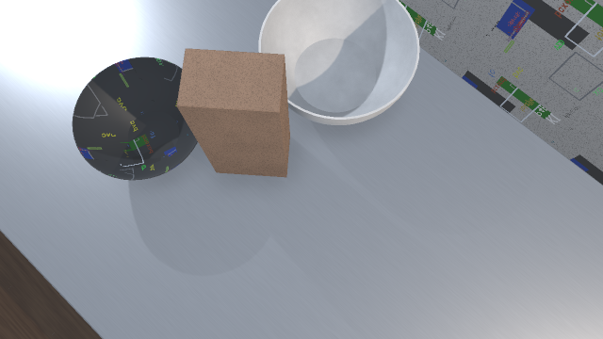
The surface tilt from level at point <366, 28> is 51 degrees.
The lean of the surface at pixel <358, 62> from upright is 90 degrees.
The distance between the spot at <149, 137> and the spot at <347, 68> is 29.9 cm.
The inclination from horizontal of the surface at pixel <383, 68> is 46 degrees.
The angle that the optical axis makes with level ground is 74 degrees.
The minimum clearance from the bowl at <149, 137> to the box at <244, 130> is 0.9 cm.
